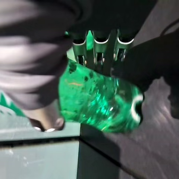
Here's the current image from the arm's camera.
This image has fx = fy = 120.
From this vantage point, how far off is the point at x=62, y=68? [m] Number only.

0.065

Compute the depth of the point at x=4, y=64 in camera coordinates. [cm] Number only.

4.8

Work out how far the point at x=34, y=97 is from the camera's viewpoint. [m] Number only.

0.065

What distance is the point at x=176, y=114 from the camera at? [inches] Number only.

5.9

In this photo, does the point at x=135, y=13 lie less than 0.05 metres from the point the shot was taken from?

no

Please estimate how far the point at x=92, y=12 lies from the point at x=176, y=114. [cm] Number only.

15.2

